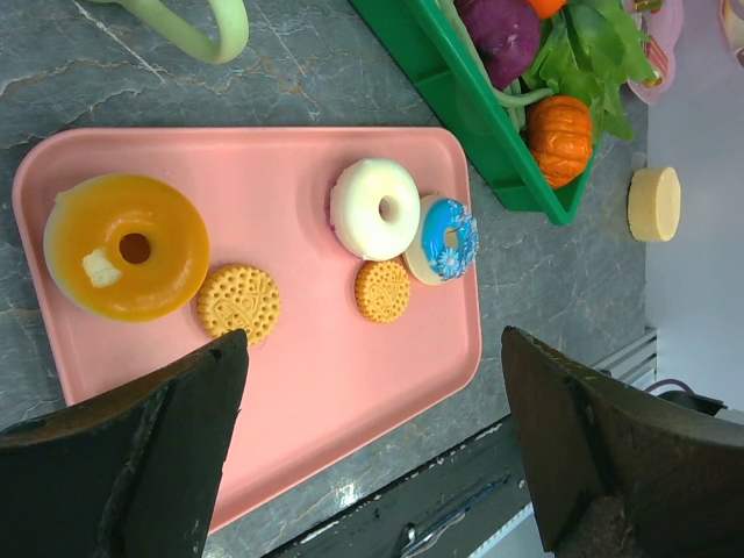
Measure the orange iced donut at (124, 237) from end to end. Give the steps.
Actual size ≈ 6.4 cm
Opposite edges: (126, 174), (126, 320)
Size in pixels = 320 − 174 = 146 px
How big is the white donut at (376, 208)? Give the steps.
Actual size ≈ 6.5 cm
Opposite edges: (375, 158), (375, 259)
Size in pixels = 259 − 158 = 101 px
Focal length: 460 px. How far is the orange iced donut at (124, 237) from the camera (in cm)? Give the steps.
Distance = focal length × actual size ÷ size in pixels = 460 × 6.4 ÷ 146 = 20.2 cm
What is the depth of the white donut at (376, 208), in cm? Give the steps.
Distance = focal length × actual size ÷ size in pixels = 460 × 6.5 ÷ 101 = 29.6 cm
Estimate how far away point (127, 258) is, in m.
0.20
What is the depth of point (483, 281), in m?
0.43
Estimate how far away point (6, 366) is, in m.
0.20
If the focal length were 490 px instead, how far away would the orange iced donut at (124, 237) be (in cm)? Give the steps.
Distance = focal length × actual size ÷ size in pixels = 490 × 6.4 ÷ 146 = 21.5 cm
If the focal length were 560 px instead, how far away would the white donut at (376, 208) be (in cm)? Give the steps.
Distance = focal length × actual size ÷ size in pixels = 560 × 6.5 ÷ 101 = 36.0 cm
